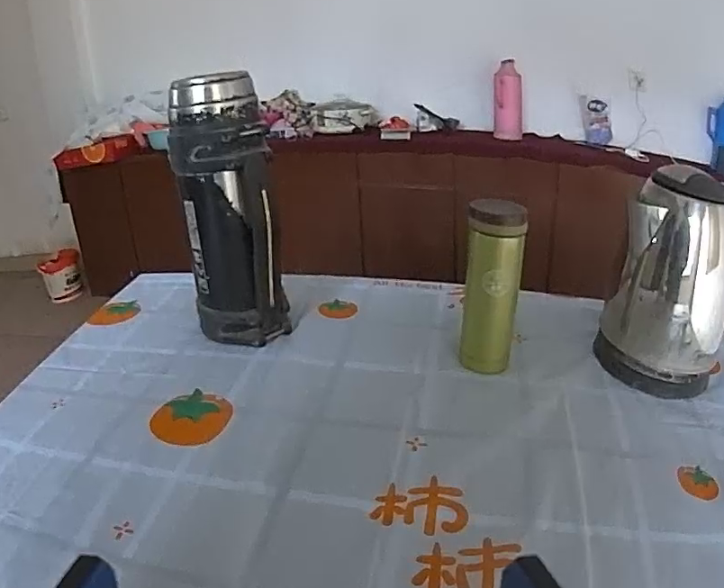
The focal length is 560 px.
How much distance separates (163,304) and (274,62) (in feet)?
7.011

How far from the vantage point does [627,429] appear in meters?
0.513

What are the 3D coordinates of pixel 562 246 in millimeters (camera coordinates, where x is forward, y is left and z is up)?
(2213, -836, 227)

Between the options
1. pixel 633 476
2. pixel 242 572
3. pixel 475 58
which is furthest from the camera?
pixel 475 58

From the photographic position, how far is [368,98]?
2558 millimetres

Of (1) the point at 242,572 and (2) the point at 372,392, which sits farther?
(2) the point at 372,392

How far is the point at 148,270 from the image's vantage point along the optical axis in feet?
9.037

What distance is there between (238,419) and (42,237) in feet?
11.368

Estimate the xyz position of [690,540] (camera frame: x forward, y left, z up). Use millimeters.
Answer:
(375, -288, -189)

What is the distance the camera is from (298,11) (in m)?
2.432

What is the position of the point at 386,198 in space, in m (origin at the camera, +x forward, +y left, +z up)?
(2.330, -0.108, 0.409)

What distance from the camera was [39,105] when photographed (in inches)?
112.51

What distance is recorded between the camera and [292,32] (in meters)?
2.488

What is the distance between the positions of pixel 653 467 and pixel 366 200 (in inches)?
78.41

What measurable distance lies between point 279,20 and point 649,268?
2423 mm

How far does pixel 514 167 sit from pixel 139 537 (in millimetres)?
2061

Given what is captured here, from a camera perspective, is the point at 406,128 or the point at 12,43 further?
the point at 12,43

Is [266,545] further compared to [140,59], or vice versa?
[140,59]

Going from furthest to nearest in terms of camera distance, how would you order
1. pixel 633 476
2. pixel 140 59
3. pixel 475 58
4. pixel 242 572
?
pixel 140 59
pixel 475 58
pixel 633 476
pixel 242 572

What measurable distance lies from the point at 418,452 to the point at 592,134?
2.301 metres

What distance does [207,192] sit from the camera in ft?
1.973

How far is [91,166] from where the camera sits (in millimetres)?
2513

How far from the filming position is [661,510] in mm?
411
